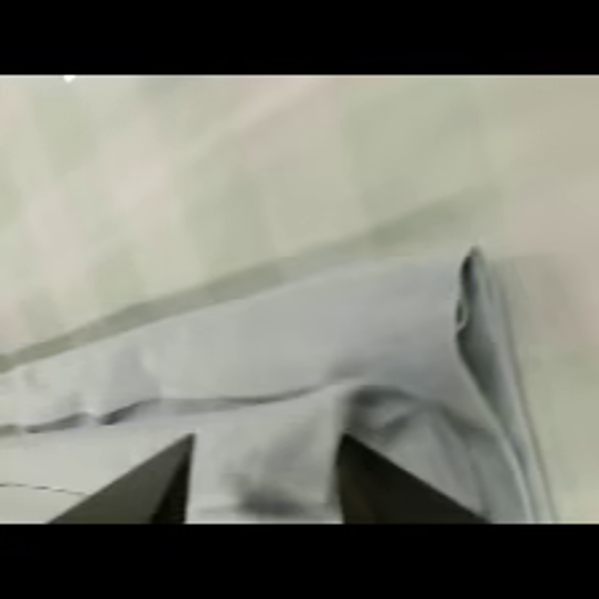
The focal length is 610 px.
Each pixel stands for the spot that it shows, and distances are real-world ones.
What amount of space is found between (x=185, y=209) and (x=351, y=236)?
7.7 cm

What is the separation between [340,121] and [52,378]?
0.727ft

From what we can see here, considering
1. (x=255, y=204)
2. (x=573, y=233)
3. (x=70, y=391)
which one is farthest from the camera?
(x=70, y=391)

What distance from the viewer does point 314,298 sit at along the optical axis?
20.7 centimetres

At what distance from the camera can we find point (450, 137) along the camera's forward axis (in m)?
0.16

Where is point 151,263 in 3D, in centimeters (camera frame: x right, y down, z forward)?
(-4.7, -3.0, 26.7)

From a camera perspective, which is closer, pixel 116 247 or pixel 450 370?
pixel 450 370

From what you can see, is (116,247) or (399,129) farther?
(116,247)

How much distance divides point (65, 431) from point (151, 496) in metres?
0.21

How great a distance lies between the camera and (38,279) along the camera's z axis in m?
0.34

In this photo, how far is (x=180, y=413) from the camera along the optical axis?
267 millimetres

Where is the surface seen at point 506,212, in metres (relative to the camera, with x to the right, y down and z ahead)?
(0.064, -0.031, 0.160)

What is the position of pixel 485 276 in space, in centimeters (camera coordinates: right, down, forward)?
(6.1, -1.5, 16.7)

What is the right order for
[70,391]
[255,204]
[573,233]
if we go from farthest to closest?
[70,391] → [255,204] → [573,233]

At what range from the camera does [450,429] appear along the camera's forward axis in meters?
0.19

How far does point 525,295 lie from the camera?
0.536 ft

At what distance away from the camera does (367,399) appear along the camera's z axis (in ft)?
0.66

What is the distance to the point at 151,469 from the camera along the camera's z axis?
0.531 feet

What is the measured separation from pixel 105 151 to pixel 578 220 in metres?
0.19

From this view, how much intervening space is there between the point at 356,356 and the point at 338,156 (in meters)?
0.06

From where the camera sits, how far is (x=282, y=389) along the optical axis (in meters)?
0.22

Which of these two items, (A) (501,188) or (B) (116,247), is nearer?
(A) (501,188)

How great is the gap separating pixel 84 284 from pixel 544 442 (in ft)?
0.73
